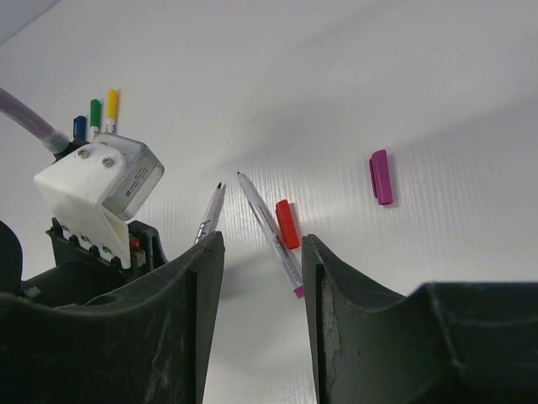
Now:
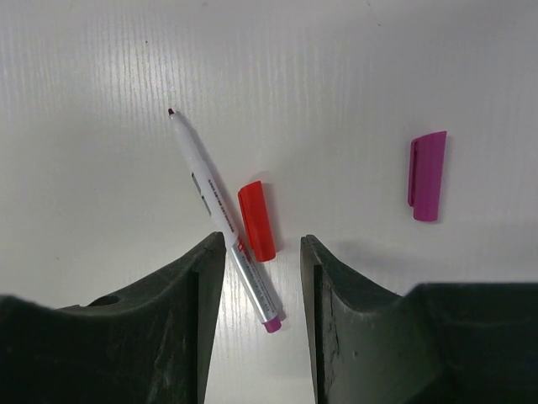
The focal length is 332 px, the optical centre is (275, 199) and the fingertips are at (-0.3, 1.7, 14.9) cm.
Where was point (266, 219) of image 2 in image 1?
[291, 220]
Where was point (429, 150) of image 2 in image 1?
[376, 160]
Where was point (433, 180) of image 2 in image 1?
[382, 177]
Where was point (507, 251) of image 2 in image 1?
[444, 216]
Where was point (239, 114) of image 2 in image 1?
[274, 167]
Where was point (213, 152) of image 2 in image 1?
[260, 189]
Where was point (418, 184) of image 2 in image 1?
[377, 183]
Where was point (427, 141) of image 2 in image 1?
[374, 156]
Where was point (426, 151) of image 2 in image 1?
[375, 161]
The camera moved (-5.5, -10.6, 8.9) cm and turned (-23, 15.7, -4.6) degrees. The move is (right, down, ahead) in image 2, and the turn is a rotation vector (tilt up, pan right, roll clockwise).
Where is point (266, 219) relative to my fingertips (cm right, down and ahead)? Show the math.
Same point in image 1: (291, 220)
Lens distortion: small
With the camera's turn undone = (291, 220) rotated by (23, -15.7, 4.6) degrees = (200, 78)
Parallax in y = 78 - 219 = -141 px
Pixels from centre = 78 - 199 = -121 px
Depth = (focal length · move down - pixels from centre · move ahead) / parallax = (332 · (-10.6) - (-121) · 8.9) / (-141) = (-3519.2 - (-1076.9)) / (-141) = -2442.3 / (-141) = 17.3 cm
Right of the camera = (x - centre x) · depth / focal length = (266 - 275) · 17.3 / 332 = -0.5 cm
Down from the camera = (y - centre y) · depth / focal length = (219 - 199) · 17.3 / 332 = 1.0 cm
From the fingertips = (right, down, depth) - fingertips = (-0.5, 1.0, 17.3) - (-0.3, 1.7, 14.9) = (-0.2, -0.7, 2.4) cm
Between the fingers? no
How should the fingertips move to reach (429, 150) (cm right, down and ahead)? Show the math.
Same point in image 1: (376, 160)
Lens distortion: small
With the camera's turn undone = (376, 160) rotated by (23, -15.7, 4.6) degrees = (297, 21)
Parallax in x = 297 - 429 = -132 px
Pixels from centre = 297 - 275 = 22 px
Depth = (focal length · move right - pixels from centre · move ahead) / parallax = (332 · (-5.5) - 22 · 8.9) / (-132) = (-1826 - 195.8) / (-132) = -2021.8 / (-132) = 15.3 cm
Right of the camera = (x - centre x) · depth / focal length = (429 - 275) · 15.3 / 332 = 7.1 cm
Down from the camera = (y - centre y) · depth / focal length = (150 - 199) · 15.3 / 332 = -2.3 cm
From the fingertips = (right, down, depth) - fingertips = (7.1, -2.3, 15.3) - (-0.3, 1.7, 14.9) = (7.4, -4.0, 0.4) cm
Between the fingers? no
